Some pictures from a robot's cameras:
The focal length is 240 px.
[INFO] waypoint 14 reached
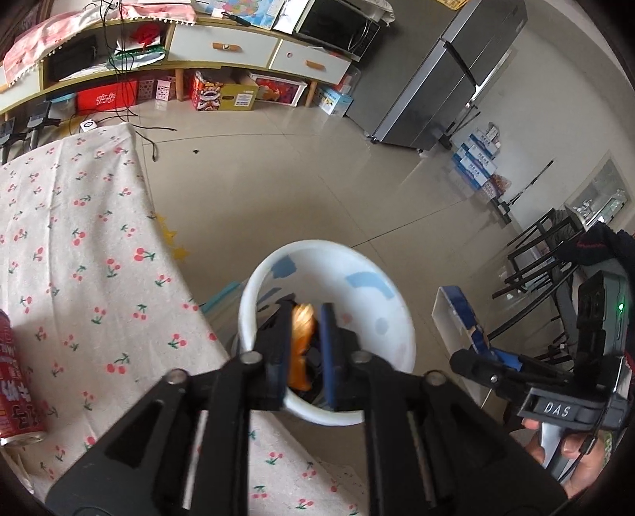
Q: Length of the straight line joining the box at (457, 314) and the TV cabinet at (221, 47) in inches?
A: about 44.1 in
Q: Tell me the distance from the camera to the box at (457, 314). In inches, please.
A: about 6.3 in
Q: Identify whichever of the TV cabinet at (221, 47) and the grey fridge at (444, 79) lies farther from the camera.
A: the grey fridge
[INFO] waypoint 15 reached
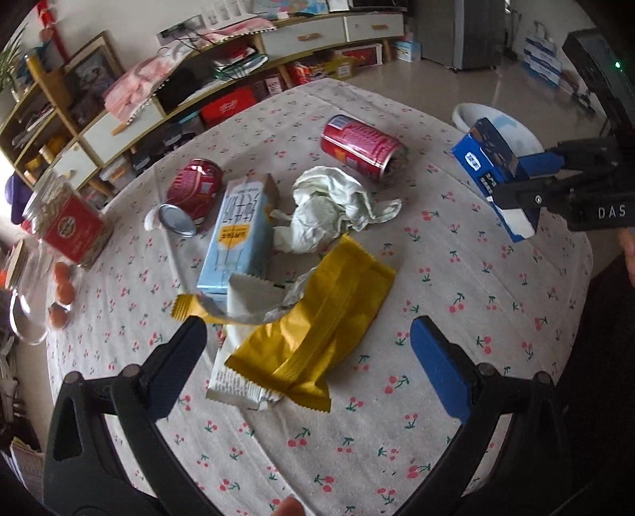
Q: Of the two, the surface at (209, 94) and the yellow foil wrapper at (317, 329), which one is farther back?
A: the surface at (209, 94)
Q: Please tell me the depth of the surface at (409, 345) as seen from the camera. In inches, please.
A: about 6.2 in
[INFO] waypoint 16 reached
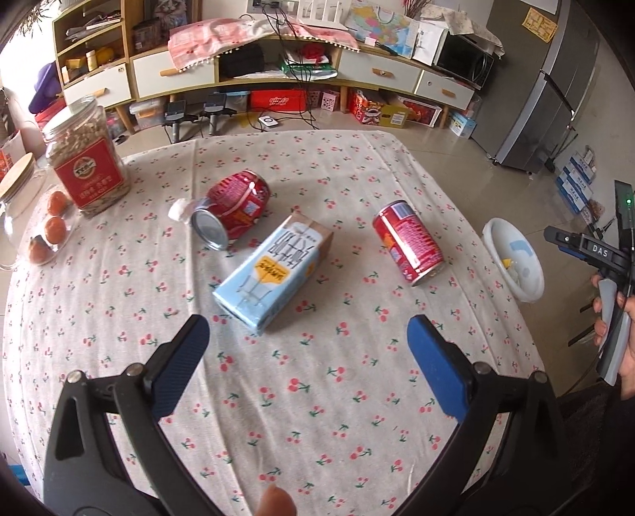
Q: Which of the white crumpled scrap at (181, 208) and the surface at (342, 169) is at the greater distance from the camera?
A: the surface at (342, 169)
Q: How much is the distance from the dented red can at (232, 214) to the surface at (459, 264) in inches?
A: about 11.3 in
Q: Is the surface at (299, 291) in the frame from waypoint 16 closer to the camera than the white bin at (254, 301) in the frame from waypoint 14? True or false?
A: false
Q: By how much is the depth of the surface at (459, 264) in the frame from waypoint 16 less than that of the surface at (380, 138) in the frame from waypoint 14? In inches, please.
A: 40.8 in
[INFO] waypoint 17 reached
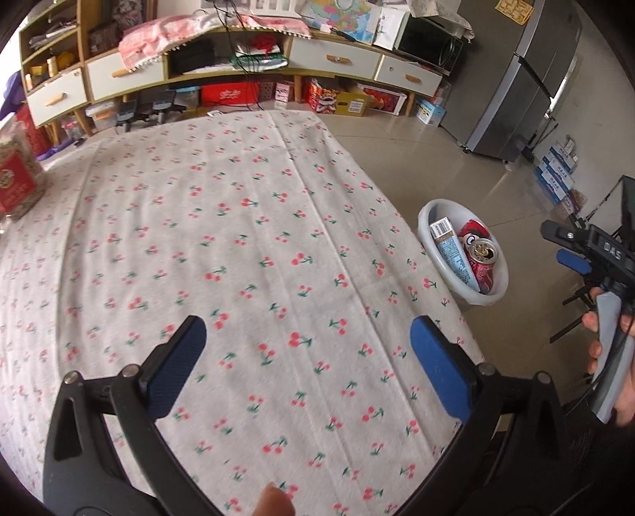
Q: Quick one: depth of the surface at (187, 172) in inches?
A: about 10.3 in
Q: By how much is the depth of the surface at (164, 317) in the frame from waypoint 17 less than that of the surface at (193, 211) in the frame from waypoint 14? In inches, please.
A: 16.0 in
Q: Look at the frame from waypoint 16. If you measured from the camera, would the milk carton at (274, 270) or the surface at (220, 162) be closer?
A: the milk carton at (274, 270)
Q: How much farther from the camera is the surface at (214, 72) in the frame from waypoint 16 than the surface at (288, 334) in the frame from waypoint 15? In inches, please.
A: 24.7 in
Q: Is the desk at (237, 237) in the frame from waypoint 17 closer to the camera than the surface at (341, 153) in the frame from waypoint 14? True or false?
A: true
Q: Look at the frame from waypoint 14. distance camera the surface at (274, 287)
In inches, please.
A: about 11.6 in
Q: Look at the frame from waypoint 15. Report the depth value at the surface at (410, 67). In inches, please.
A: about 45.0 in
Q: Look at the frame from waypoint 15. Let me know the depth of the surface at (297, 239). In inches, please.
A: about 7.8 in
